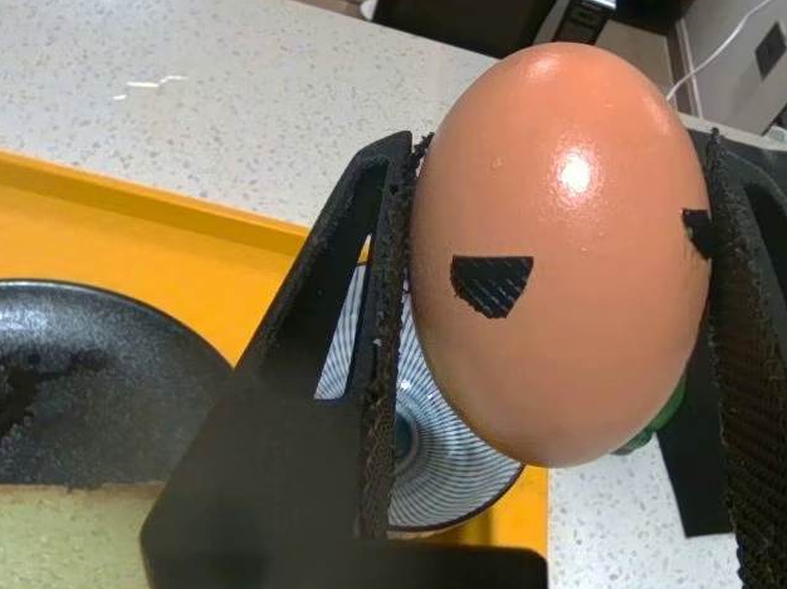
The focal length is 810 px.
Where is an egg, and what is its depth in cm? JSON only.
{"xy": [562, 209], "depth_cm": 9.5}
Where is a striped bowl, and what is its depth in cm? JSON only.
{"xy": [456, 475], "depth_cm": 31.7}
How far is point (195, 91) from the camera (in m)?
0.459
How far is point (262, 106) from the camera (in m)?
0.469
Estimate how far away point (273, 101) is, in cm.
47.3
